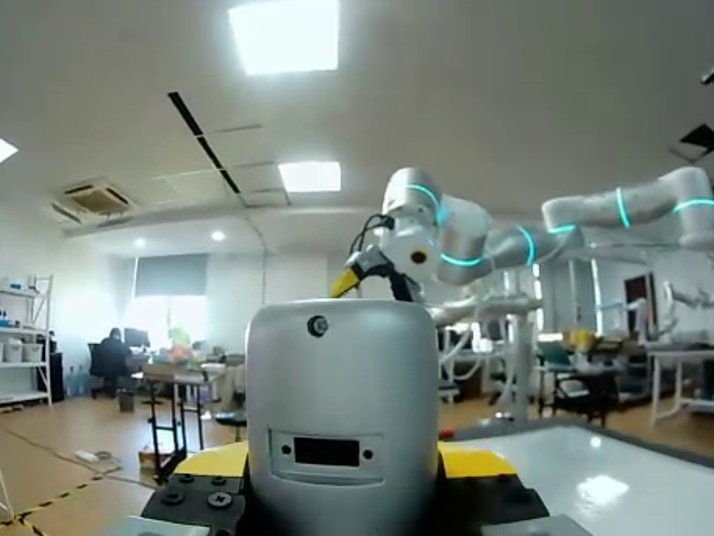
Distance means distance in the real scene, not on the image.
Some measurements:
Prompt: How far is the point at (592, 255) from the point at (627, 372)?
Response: Just about 1.89 m.

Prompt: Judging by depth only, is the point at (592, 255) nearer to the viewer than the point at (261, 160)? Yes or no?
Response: no

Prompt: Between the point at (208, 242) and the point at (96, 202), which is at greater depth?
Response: Farther: the point at (208, 242)

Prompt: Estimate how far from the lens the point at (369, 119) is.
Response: It's roughly 2.46 m from the lens.

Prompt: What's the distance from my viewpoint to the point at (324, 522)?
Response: The depth is 0.06 m.

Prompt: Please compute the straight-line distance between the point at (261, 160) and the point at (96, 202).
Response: Just about 2.30 m.

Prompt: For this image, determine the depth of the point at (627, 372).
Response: Maybe 3.09 m.

